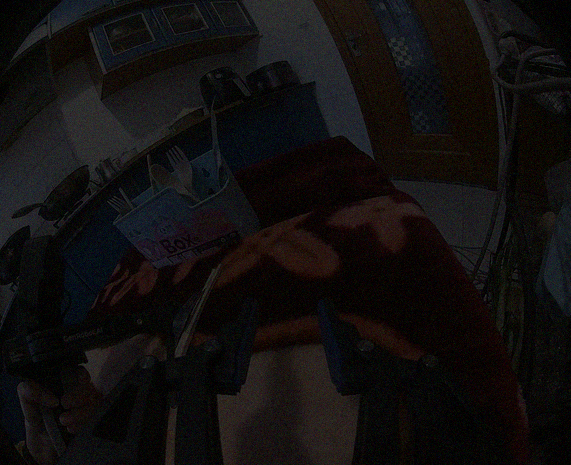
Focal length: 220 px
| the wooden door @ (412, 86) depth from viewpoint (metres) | 0.906 |
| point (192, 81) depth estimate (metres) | 1.163 |
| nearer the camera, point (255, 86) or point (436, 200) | point (436, 200) |
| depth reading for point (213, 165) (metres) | 0.266 |
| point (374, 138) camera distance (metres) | 1.282 |
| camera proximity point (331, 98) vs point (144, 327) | point (144, 327) |
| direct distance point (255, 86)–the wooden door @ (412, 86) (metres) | 0.956 |
